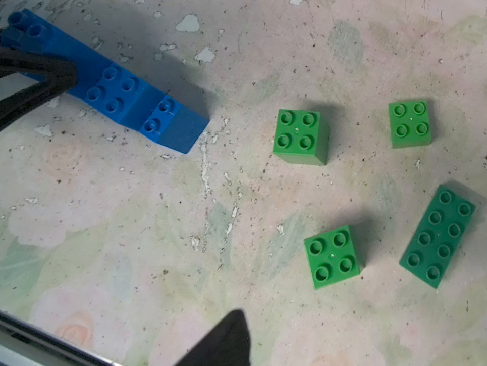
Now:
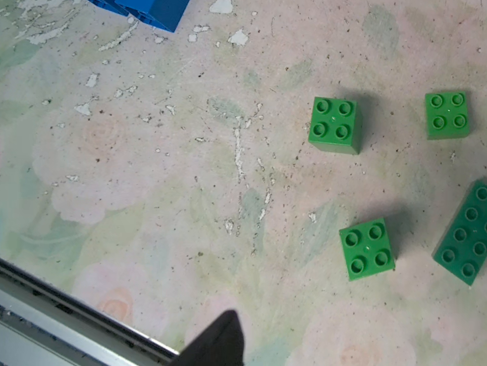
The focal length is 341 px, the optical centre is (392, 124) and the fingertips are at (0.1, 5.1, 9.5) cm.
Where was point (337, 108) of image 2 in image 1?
[301, 120]
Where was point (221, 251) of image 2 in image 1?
[187, 268]
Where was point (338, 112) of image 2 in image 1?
[302, 124]
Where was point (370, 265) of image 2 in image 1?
[334, 272]
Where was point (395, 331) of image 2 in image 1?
[364, 339]
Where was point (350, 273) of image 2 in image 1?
[315, 281]
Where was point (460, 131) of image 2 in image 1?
[422, 138]
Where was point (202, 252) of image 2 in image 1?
[167, 269]
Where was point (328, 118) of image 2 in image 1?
[292, 129]
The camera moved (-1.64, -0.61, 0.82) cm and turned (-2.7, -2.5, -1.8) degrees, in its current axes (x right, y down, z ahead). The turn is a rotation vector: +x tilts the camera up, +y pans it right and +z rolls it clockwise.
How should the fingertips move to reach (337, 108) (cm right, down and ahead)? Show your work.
Match in image 1: (301, 120)
Lens distortion: small
With the camera's turn undone = (301, 120) rotated by (2.7, 2.5, 1.8) degrees = (317, 101)
Disparity in x = 317 - 337 = -20 px
Pixels from centre = 317 - 392 = -75 px
Depth = (focal length * move right - pixels from centre * move ahead) / disparity = (341 * (-1.64) - (-75) * 0.82) / (-20) = (-559.24 - (-61.5)) / (-20) = -497.74 / (-20) = 24.9 cm
Right of the camera: about -4.0 cm
Down from the camera: about -1.0 cm
Offset = (right, down, depth) - fingertips = (-4.0, -1.0, 24.9) - (0.1, 5.1, 9.5) = (-4.1, -6.1, 15.4) cm
Between the fingers? no
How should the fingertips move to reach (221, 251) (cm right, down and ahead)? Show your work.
Match in image 1: (187, 268)
Lens distortion: small
With the camera's turn undone = (187, 268) rotated by (2.7, 2.5, 1.8) degrees = (206, 240)
Disparity in x = 206 - 221 = -15 px
Pixels from centre = 206 - 392 = -186 px
Depth = (focal length * move right - pixels from centre * move ahead) / disparity = (341 * (-1.64) - (-186) * 0.82) / (-15) = (-559.24 - (-152.52)) / (-15) = -406.72 / (-15) = 27.1 cm
Right of the camera: about -13.7 cm
Down from the camera: about 9.4 cm
Offset = (right, down, depth) - fingertips = (-13.7, 9.4, 27.1) - (0.1, 5.1, 9.5) = (-13.8, 4.3, 17.6) cm
Between the fingers? no
